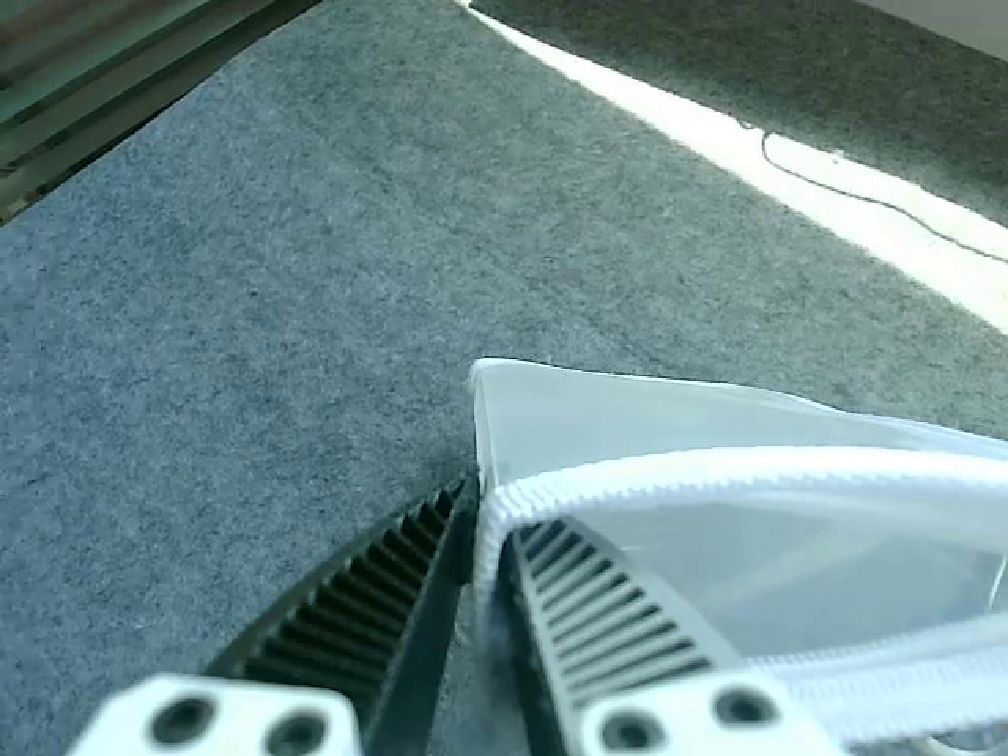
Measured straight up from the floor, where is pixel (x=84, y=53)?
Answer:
Its height is 0.036 m.
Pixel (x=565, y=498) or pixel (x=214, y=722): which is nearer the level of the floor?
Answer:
It's pixel (x=565, y=498).
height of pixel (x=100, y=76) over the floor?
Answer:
It's 0.023 m up.
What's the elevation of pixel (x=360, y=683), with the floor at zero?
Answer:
It's 0.217 m up.
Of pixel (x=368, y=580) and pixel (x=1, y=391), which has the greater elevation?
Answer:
It's pixel (x=368, y=580).
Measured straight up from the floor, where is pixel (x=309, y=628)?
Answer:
It's 0.212 m up.
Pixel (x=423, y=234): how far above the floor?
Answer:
It's 0.000 m up.
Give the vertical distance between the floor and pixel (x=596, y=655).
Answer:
Its height is 0.212 m.
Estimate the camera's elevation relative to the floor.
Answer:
It's 0.306 m up.
